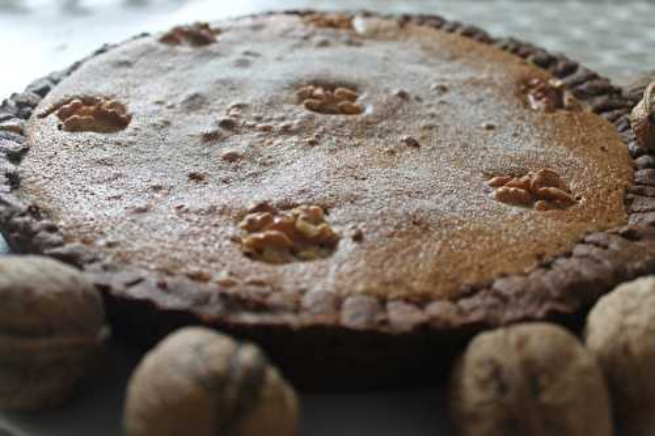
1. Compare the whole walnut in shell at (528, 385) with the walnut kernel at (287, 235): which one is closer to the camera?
The whole walnut in shell
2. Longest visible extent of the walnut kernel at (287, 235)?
0.026 m
